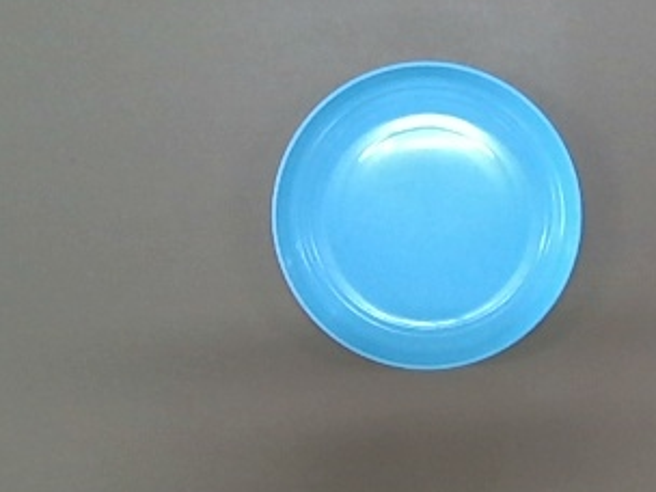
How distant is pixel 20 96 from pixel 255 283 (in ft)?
0.62

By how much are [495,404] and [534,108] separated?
202mm

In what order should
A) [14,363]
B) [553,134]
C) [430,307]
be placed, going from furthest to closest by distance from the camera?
[14,363] → [430,307] → [553,134]

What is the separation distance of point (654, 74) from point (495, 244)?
6.06 inches

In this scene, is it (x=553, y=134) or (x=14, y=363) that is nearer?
(x=553, y=134)

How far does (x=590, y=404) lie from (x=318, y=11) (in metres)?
0.32

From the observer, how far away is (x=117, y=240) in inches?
22.88

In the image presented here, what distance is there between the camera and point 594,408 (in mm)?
555

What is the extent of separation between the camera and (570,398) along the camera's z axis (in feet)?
1.82

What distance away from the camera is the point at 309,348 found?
574 millimetres

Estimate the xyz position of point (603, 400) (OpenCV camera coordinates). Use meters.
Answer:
(0.190, 0.107, 0.554)

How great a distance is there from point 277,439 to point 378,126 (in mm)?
224

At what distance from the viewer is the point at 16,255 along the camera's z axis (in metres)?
0.59

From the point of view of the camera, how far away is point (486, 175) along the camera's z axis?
0.54 m

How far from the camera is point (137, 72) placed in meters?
0.57

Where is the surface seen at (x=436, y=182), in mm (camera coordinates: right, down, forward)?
(72, -42, 548)

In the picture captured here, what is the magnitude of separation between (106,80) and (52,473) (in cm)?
26.8

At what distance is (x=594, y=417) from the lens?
556 mm

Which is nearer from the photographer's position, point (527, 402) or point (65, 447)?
point (527, 402)

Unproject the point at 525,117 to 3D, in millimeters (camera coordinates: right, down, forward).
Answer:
(126, -82, 524)

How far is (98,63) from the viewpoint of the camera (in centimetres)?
57.0

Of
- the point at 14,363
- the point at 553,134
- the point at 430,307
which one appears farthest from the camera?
the point at 14,363

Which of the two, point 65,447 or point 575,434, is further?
point 65,447
